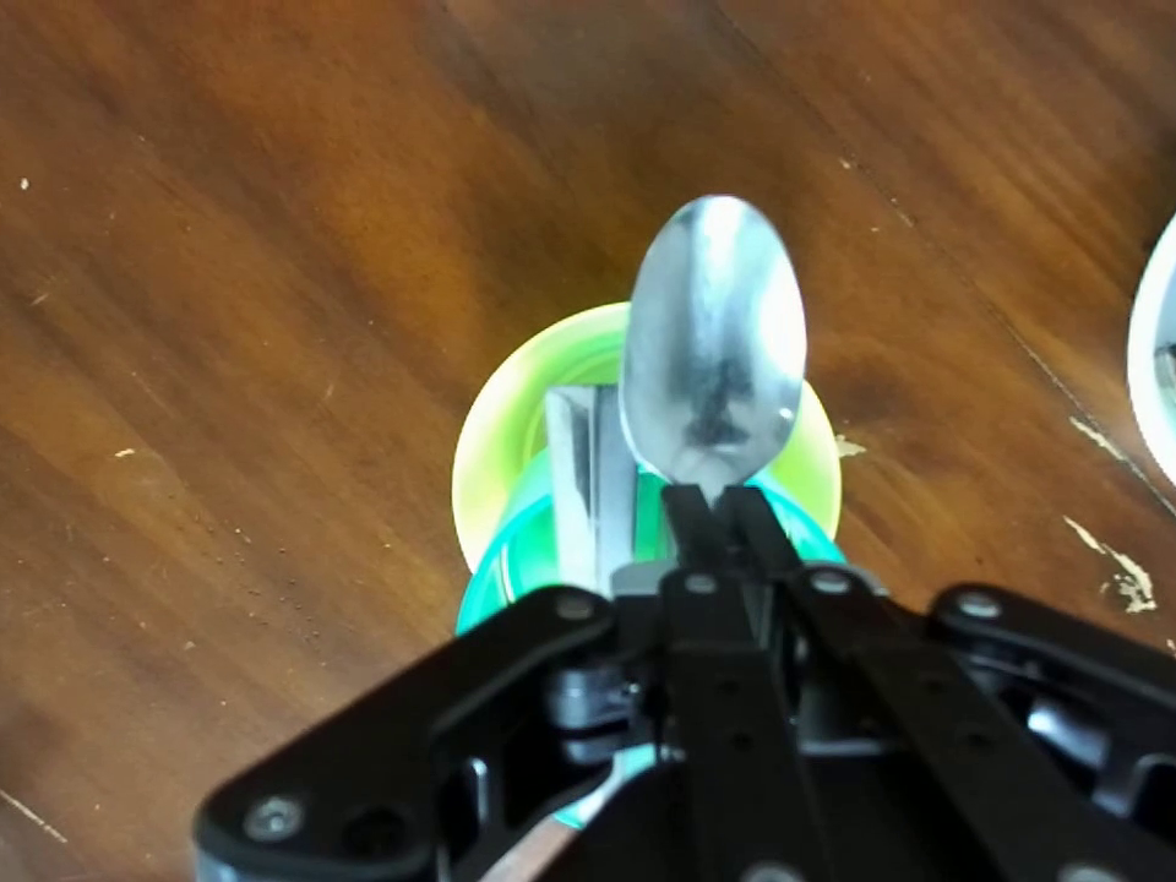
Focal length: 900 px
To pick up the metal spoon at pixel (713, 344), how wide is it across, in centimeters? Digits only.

3

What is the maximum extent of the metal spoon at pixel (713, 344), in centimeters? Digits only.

5

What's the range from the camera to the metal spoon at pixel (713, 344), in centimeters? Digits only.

16

